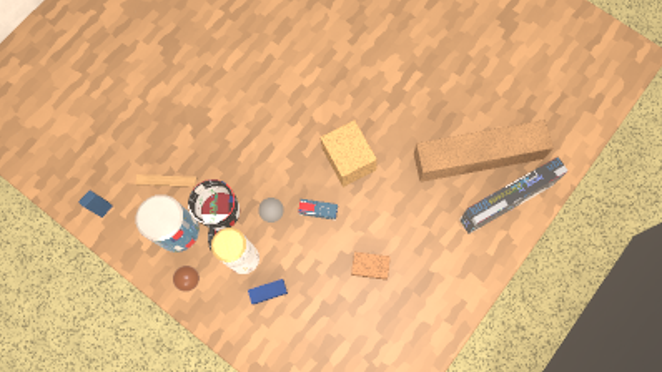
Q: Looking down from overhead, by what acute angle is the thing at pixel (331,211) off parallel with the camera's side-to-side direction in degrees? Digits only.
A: 10
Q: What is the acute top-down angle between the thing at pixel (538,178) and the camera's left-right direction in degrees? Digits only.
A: 29
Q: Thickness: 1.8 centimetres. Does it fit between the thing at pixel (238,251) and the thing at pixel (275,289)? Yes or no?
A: Yes
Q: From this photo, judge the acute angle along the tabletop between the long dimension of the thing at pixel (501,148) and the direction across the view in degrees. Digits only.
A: 10
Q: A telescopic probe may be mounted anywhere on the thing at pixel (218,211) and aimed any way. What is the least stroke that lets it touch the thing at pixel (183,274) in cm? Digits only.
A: 4.1
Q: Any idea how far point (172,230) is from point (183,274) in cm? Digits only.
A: 9.0
